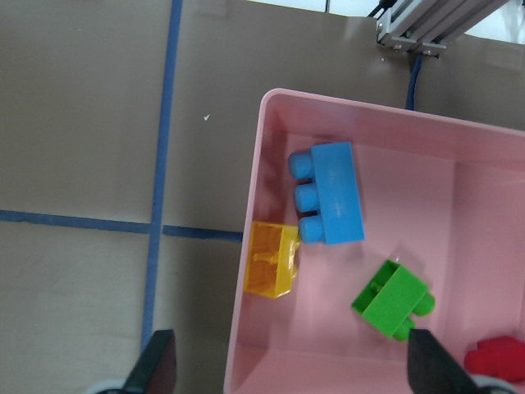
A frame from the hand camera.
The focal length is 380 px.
The lateral and vertical move bringing the gripper in line with the blue block located at (330,196) is 0.05m right and 0.04m up.
Measured along the approach axis, the fingertips are short of the red block located at (498,357) by 0.21m.
Along where the gripper points, the separation between its tips and the blue block located at (330,196) is 0.20m.
Lining my fingers up with the green studded plastic brick located at (394,295) takes a sideways move of 0.11m right.
Compared with the jaws, the red block located at (498,357) is off to the right.
